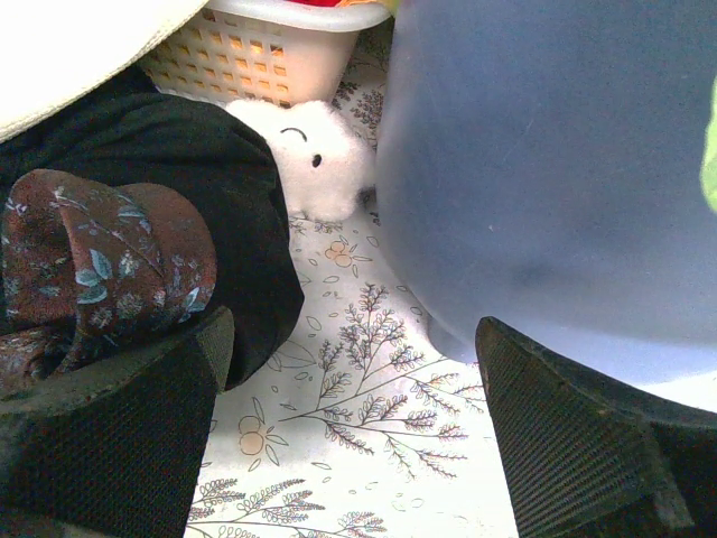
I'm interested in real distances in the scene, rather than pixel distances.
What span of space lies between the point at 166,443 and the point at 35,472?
42 millimetres

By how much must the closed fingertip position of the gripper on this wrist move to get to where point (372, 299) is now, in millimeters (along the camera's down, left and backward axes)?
(0, -10, -120)

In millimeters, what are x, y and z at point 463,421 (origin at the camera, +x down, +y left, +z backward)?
(80, -57, -238)

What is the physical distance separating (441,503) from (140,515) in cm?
17.0

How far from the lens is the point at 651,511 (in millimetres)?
64

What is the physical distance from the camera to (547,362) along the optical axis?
0.100 metres

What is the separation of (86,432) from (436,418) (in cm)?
19.7

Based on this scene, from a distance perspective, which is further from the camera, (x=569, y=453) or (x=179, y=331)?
(x=179, y=331)

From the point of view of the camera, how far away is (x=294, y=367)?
0.829 feet

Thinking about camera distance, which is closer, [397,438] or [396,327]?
[397,438]

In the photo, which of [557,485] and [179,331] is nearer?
[557,485]

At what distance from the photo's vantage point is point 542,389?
97mm

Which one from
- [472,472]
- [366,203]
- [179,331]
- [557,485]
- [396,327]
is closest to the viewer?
[557,485]

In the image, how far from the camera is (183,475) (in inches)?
4.41

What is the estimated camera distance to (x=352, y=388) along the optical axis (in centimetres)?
24.7

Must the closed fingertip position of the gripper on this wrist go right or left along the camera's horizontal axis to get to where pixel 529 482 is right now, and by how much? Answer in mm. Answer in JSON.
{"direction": "right", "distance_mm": 43}

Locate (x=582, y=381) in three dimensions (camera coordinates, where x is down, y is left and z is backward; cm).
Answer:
(2.2, -4.6, -8.9)

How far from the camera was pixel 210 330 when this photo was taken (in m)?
0.129

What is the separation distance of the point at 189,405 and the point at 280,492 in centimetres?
13.4

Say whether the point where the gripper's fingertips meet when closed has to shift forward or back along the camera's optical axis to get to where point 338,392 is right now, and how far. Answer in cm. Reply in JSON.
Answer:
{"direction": "forward", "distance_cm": 9.6}

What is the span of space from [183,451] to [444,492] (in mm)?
158

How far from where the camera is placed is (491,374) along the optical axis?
0.134 metres

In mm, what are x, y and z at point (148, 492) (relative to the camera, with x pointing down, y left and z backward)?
(47, 46, -93)

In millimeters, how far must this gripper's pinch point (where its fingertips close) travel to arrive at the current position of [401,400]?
111

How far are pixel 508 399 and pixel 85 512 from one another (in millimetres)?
99

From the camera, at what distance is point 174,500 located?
4.21 inches

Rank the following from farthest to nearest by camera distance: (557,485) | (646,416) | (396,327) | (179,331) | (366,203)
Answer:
(366,203) → (396,327) → (179,331) → (557,485) → (646,416)
